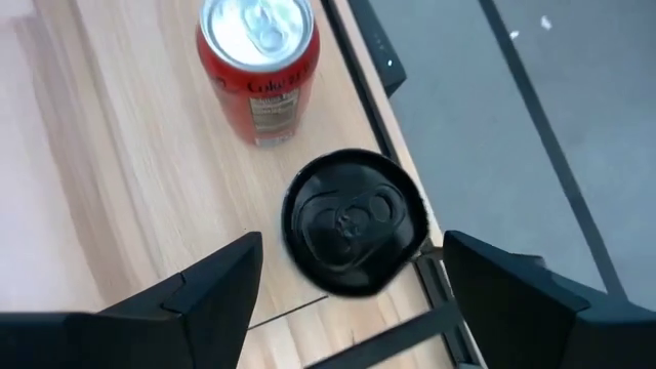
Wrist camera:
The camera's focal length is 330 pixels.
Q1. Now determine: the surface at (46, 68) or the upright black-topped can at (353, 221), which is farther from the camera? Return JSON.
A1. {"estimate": "surface at (46, 68)"}

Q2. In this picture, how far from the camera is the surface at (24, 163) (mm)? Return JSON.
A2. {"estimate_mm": 291}

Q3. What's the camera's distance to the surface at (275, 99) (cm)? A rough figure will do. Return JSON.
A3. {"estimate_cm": 18}

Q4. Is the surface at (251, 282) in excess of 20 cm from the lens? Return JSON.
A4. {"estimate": false}

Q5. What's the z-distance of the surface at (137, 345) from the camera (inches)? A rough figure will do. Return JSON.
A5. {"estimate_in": 2}

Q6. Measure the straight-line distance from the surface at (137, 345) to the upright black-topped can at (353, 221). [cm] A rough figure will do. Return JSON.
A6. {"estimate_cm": 8}

